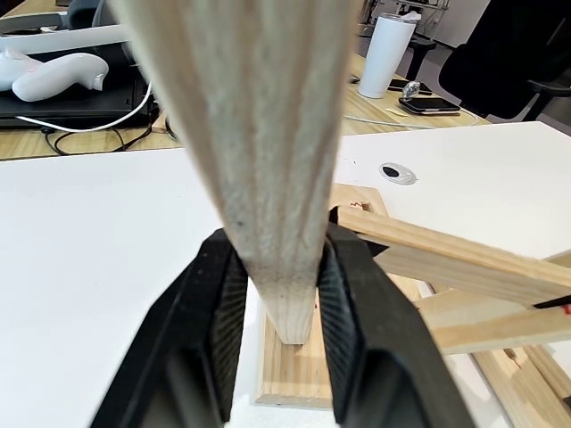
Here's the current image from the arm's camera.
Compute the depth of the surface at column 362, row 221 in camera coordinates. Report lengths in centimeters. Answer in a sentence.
Relative to the camera, the surface at column 362, row 221 sits at a depth of 9 centimeters.
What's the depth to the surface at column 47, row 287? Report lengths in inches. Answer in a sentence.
The distance from the camera to the surface at column 47, row 287 is 8 inches.
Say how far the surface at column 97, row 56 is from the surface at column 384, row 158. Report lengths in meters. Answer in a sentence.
The surface at column 97, row 56 and the surface at column 384, row 158 are 0.47 meters apart.
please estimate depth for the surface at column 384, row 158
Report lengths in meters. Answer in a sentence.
The surface at column 384, row 158 lies at roughly 0.42 meters from the camera.
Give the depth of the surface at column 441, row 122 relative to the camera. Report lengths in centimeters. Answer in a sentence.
From where the picture was taken, the surface at column 441, row 122 is about 57 centimeters away.
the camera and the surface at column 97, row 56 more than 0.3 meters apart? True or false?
true
